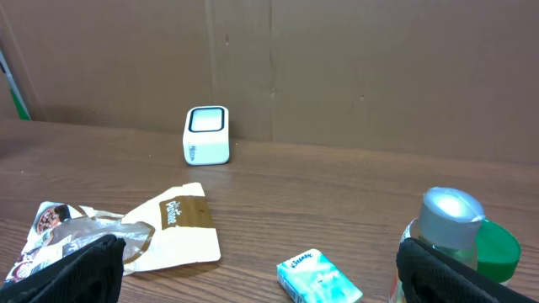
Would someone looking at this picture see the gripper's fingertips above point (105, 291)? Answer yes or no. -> Yes.
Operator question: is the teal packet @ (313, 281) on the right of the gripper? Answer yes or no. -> yes
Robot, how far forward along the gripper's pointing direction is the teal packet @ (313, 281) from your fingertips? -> 11.7 centimeters ahead.
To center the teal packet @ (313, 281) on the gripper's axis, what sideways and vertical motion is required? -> Shift 4.5 centimeters to the right and 15.6 centimeters down.
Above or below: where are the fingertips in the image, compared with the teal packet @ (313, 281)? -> The fingertips appear above the teal packet @ (313, 281) in the image.
